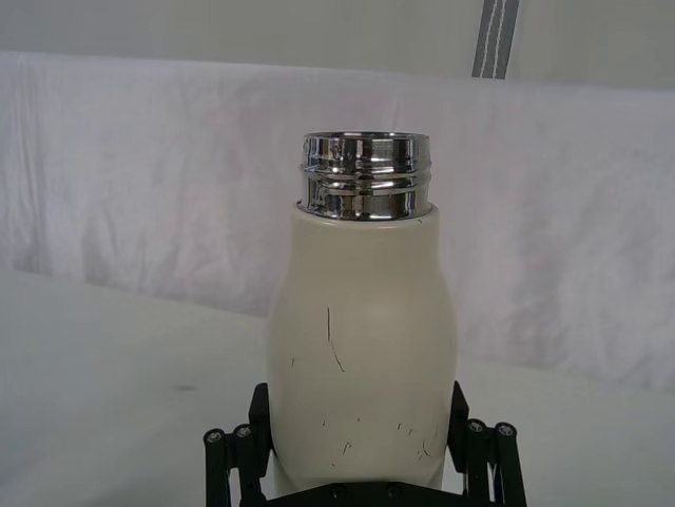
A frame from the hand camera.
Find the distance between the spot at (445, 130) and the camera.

I'd estimate 0.480 meters.

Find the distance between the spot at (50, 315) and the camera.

I'd estimate 0.486 meters.

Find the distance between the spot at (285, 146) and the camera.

I'd estimate 0.527 meters.

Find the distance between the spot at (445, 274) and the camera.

I'd estimate 0.520 meters.

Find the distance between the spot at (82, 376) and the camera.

I'd estimate 0.381 meters.

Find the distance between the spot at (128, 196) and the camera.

I'd estimate 0.603 meters.

